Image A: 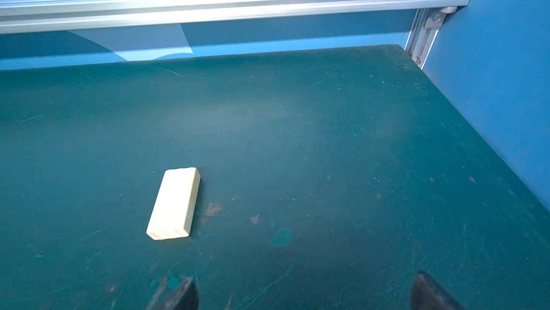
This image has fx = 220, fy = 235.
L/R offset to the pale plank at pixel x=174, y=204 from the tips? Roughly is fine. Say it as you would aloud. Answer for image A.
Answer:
one hundred millimetres to the left
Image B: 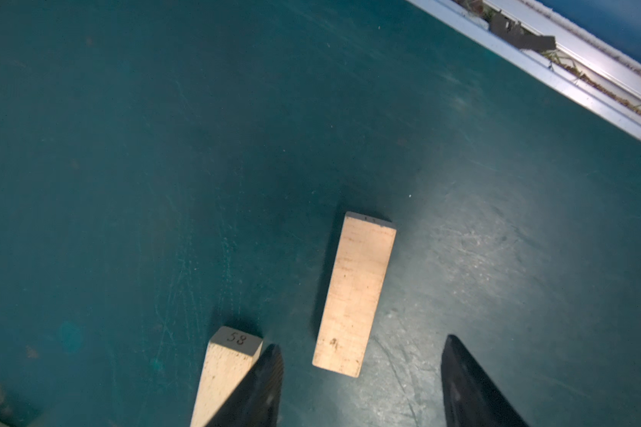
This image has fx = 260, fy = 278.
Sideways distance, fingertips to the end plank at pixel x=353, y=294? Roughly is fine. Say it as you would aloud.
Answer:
three millimetres to the right
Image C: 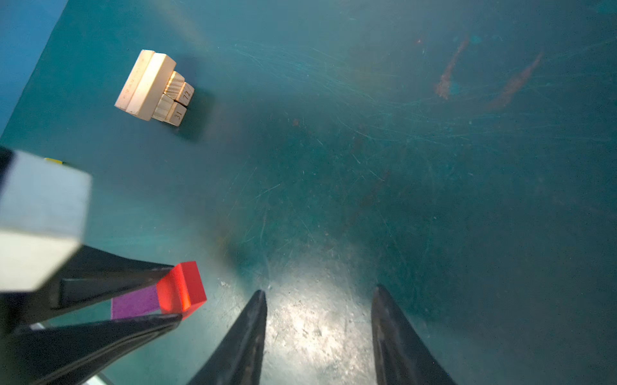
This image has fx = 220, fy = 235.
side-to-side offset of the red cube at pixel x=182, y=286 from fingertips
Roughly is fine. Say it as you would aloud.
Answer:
ninety millimetres to the left
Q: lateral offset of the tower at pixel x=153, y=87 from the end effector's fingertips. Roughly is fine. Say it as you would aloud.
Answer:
one hundred seventy-six millimetres to the left
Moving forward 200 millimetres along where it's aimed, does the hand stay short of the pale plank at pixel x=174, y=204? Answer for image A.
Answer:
no
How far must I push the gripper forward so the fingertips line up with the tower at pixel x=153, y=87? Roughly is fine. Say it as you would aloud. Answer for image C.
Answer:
two hundred five millimetres
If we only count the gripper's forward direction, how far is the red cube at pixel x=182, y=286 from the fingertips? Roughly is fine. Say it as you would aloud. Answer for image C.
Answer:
forty-four millimetres
